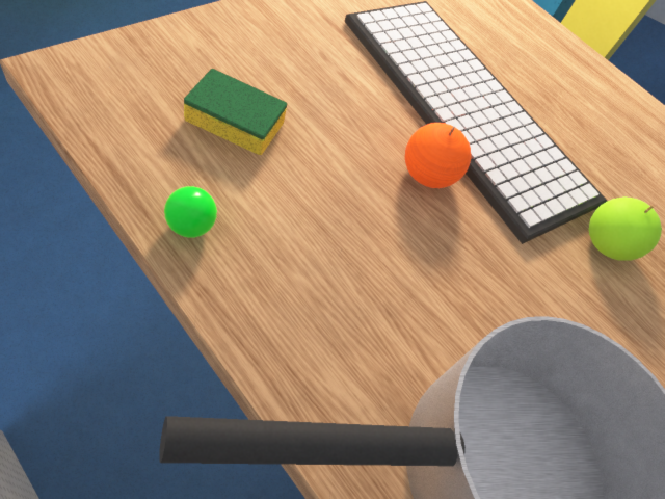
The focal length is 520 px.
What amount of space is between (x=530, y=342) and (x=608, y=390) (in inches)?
2.69

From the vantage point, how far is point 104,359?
1.265m

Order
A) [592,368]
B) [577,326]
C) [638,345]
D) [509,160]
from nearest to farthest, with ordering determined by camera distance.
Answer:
1. [577,326]
2. [592,368]
3. [638,345]
4. [509,160]

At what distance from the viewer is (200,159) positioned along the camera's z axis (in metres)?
0.494

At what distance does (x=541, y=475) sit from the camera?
40.2 centimetres

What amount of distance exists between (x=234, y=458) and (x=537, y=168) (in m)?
0.459

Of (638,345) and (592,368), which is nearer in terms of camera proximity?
(592,368)

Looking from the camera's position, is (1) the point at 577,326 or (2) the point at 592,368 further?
(2) the point at 592,368

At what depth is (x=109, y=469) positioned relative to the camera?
1.145m

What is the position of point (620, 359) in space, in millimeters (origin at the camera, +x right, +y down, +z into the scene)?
(208, 79, 373)

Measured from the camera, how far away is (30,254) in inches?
53.62

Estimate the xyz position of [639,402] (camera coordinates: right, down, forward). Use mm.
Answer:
(223, 111, 376)

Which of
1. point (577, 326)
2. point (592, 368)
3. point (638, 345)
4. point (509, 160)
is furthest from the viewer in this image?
point (509, 160)

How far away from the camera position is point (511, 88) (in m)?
0.661

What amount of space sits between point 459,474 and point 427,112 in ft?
1.308

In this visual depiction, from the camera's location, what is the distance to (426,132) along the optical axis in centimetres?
50.2

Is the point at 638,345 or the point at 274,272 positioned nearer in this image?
the point at 274,272

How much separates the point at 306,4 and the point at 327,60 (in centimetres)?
10.5

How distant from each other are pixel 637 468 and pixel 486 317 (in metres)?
0.158

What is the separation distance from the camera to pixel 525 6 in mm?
775

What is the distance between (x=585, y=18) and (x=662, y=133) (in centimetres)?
126.8

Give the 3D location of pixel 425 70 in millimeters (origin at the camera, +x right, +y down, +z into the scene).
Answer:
(111, -213, 616)

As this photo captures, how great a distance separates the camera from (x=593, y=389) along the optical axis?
406mm
